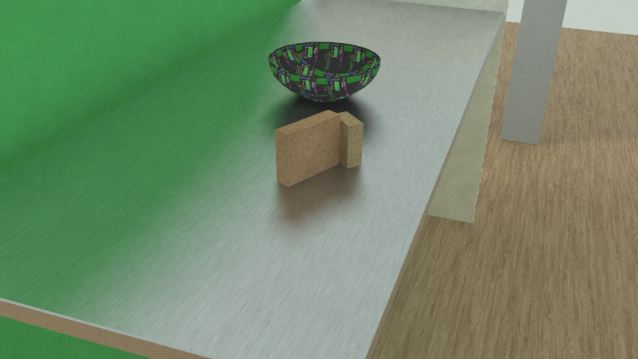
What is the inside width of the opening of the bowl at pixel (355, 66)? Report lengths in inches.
9.2
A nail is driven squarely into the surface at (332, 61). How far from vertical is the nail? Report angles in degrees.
49
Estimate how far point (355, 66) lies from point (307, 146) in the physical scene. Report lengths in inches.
18.3
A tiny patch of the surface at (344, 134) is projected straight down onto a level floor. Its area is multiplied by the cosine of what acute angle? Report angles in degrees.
90
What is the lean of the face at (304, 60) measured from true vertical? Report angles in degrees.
37
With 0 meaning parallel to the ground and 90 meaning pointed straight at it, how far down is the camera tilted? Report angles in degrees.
29
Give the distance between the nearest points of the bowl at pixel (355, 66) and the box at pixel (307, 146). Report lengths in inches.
7.5
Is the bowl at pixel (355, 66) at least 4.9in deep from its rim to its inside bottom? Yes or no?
no
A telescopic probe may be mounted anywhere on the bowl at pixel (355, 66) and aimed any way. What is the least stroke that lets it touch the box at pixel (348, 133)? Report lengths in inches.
6.6
